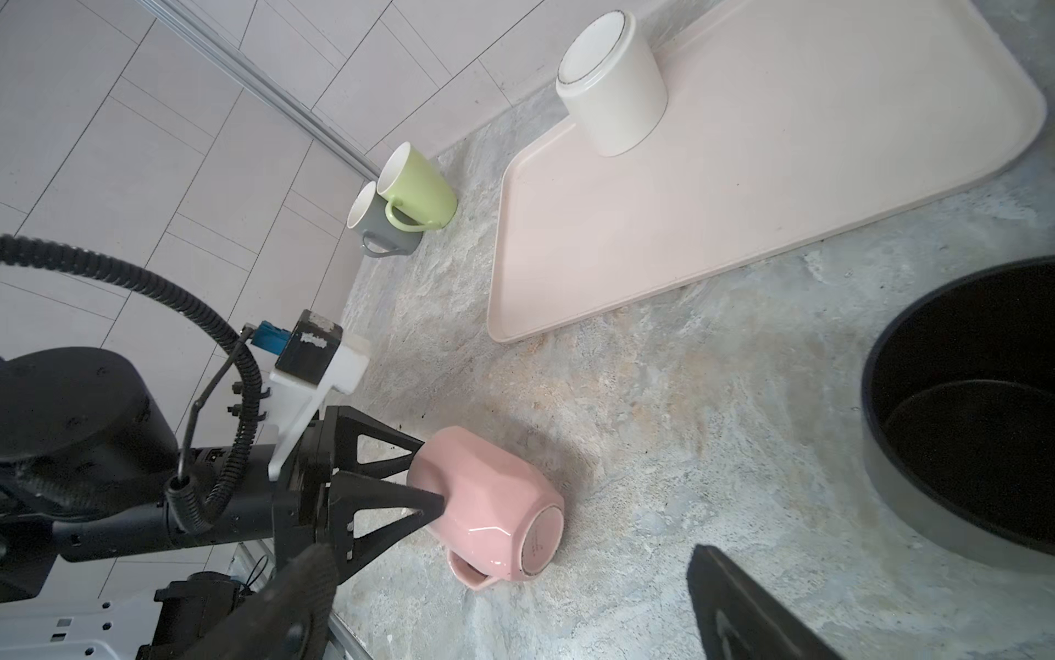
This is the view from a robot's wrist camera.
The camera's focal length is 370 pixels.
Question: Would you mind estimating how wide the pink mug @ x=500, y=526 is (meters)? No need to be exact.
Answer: ~0.09 meters

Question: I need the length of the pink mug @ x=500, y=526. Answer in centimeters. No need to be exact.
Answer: ~13 centimeters

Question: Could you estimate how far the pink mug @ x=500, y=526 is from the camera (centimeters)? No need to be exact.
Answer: ~25 centimeters

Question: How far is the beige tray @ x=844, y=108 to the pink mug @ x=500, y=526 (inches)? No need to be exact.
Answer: ~14 inches

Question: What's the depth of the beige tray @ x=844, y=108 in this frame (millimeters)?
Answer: ~255 millimeters

